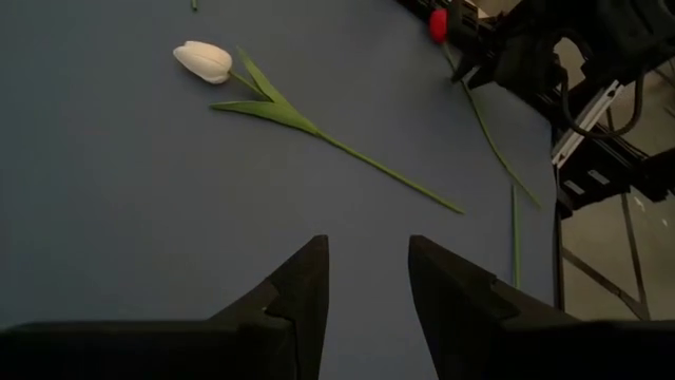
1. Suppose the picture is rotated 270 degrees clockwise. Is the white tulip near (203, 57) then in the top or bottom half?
bottom
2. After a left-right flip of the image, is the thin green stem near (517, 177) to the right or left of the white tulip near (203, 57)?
left
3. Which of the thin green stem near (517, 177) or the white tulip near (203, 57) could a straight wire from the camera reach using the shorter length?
the white tulip
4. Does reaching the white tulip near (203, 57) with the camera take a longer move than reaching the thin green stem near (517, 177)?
no
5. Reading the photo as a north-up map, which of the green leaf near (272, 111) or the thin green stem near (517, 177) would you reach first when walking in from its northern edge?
the green leaf
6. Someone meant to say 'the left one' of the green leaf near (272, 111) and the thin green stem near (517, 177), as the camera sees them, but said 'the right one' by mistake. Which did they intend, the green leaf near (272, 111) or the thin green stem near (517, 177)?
the green leaf
